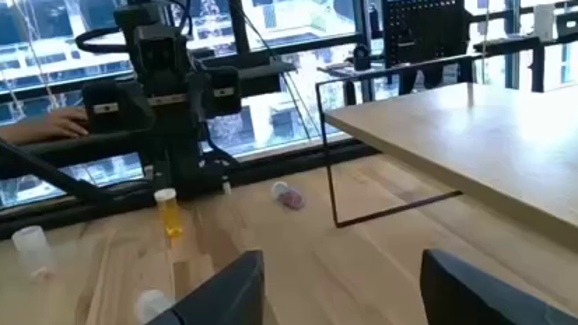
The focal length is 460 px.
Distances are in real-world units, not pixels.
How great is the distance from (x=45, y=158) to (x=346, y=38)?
10.101 feet

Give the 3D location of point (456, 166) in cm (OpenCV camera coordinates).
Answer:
(10.9, 0.2, 29.1)

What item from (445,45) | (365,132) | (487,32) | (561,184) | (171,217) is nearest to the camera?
(561,184)

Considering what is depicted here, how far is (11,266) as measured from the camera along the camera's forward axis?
594mm

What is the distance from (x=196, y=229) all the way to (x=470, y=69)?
230.3 centimetres

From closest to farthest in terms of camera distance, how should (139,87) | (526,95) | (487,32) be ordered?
(526,95)
(139,87)
(487,32)

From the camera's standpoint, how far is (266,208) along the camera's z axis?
2.161 ft

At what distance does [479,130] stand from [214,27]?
9.007ft

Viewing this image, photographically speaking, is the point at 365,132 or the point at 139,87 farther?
the point at 139,87

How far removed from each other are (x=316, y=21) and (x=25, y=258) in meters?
3.211

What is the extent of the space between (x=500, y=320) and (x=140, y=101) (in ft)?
1.767

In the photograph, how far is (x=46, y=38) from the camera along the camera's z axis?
3132mm

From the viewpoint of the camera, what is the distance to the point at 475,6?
366.4 cm

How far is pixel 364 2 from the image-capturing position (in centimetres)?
353.0

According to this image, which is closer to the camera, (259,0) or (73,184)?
(73,184)

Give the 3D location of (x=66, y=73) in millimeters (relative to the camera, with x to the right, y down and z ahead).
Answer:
(-1526, -606, 3201)

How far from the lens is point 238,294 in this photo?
7.9 centimetres

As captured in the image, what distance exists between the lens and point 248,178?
2.550 ft

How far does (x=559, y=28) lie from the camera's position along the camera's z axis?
8.824 feet

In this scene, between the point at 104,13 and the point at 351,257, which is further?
the point at 104,13

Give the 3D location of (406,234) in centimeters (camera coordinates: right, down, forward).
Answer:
(13.7, 8.4, 52.0)

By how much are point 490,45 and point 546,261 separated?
249.6 cm

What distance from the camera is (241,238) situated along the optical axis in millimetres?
574
